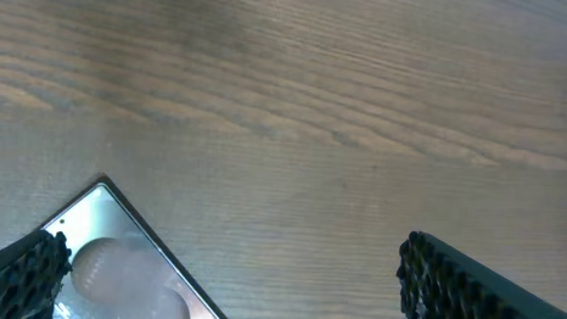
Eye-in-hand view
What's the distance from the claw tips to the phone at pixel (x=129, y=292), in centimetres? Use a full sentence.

Measured from the fingertips, the phone at pixel (x=129, y=292) is 23.6 centimeters away.

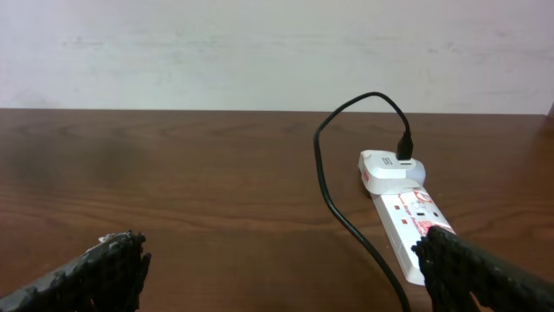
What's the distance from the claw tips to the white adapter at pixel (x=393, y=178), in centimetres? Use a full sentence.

Measured from the fingertips, the white adapter at pixel (x=393, y=178) is 27.2 centimeters away.

